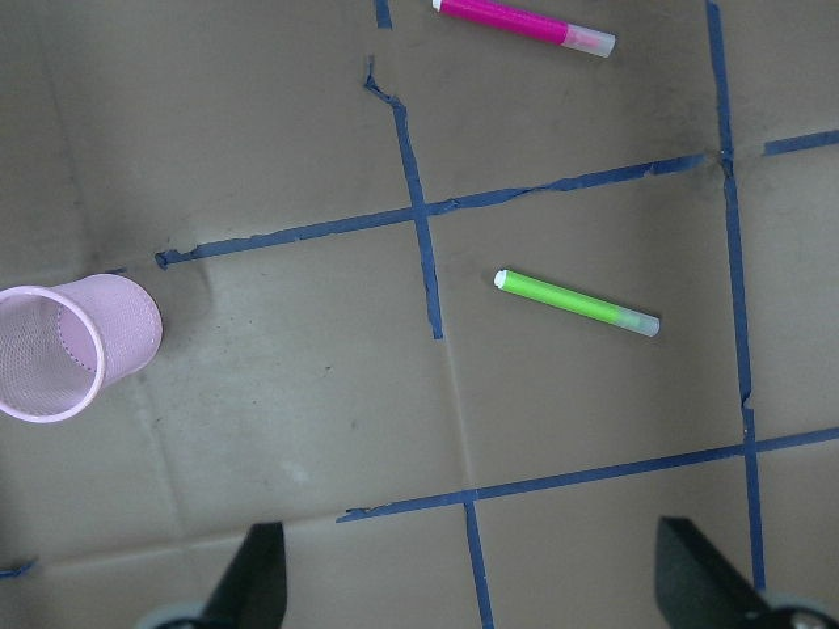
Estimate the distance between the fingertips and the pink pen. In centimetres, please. Something like 39.2 centimeters.
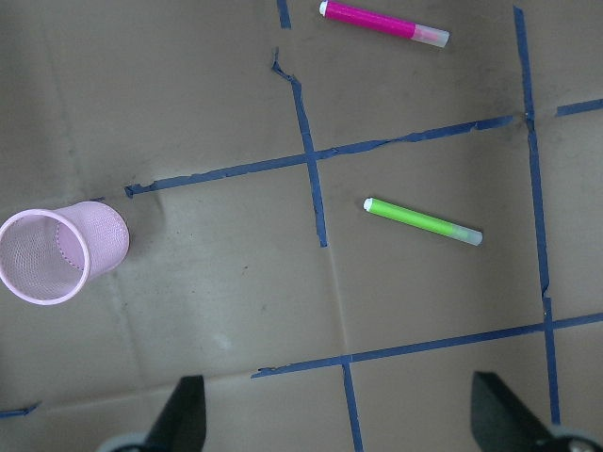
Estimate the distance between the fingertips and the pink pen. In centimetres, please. Something like 39.0 centimeters.
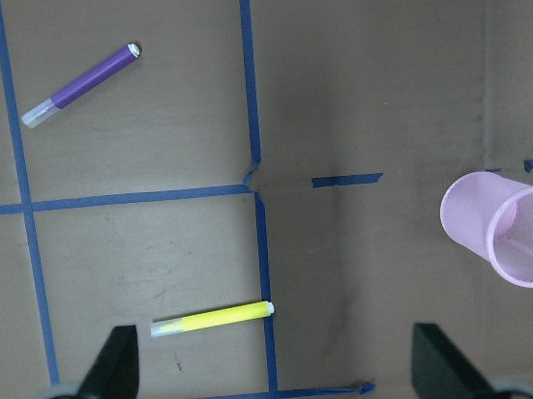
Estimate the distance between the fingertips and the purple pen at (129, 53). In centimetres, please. Something like 34.1 centimeters.
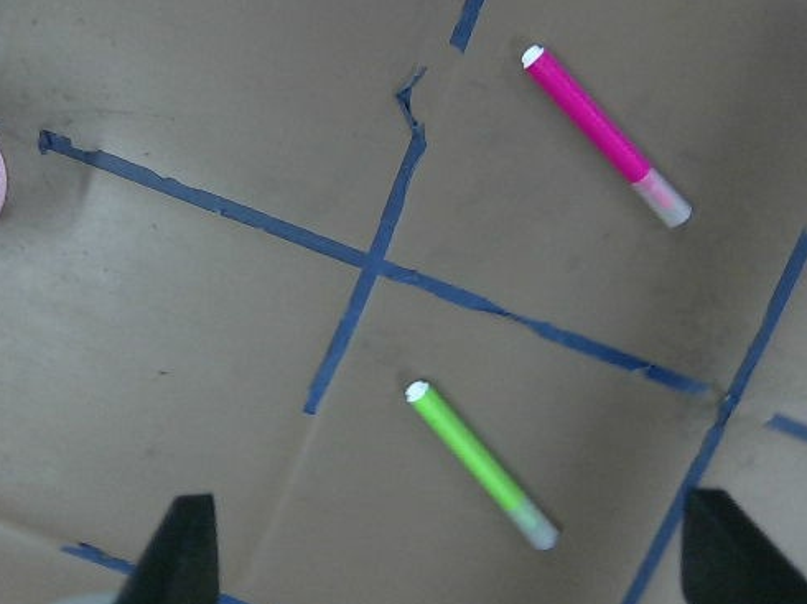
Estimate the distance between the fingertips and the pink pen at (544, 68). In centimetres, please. Something like 31.8 centimeters.
